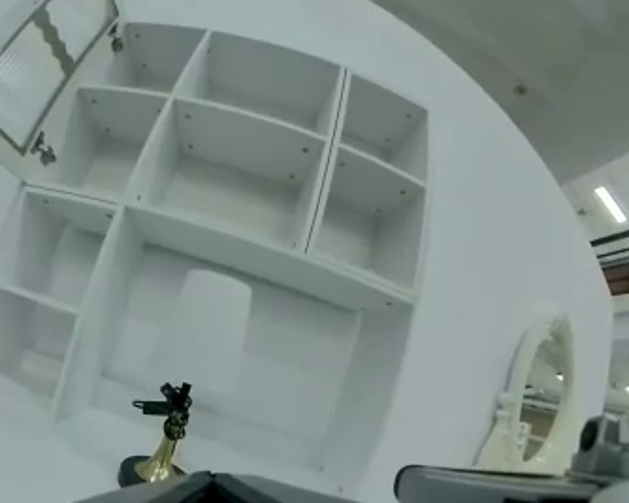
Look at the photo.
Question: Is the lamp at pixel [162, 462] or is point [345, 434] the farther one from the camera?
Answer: point [345, 434]

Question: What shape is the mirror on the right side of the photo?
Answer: Oval

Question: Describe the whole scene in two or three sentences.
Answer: A tilted wide-angle view shows a white shelving unit with mostly empty compartments and an open glass-paned door at the upper left. In the large lower compartment is a pale lampshade, with a brass-coloured stem and a dark bundled cord in front of it. To the right are a white-framed mirror and a glimpse of a larger room with a bright ceiling light, while parts of the gripper show along the bottom edge.

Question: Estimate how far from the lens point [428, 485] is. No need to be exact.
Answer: 0.13 m

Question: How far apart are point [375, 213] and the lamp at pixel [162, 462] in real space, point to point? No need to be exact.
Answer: 0.92 m

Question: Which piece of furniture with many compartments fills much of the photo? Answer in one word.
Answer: Shelves

